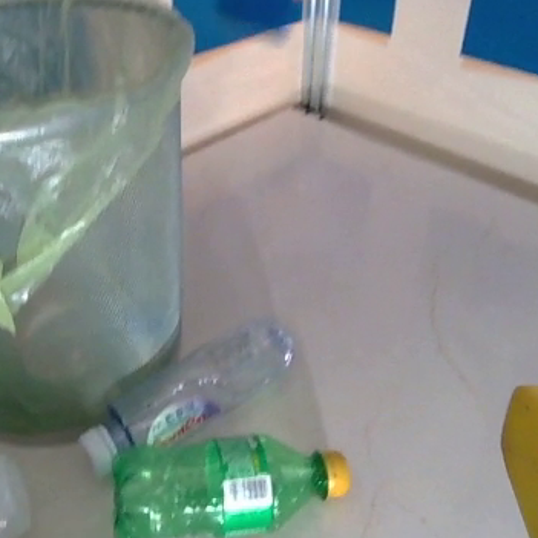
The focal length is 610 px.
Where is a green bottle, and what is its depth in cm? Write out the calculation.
Location: (238, 486)
Edge pixels: (115, 498), (348, 476)
Apparent size = sqrt((348 - 115)^2 + (498 - 476)^2) = 234 px
Physical size: about 15.7 cm
Depth = focal length * physical size / apparent size = 610 * 15.7 / 234 = 40.9 cm
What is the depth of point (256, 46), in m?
0.900
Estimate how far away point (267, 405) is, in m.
0.494
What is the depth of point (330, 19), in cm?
94.0
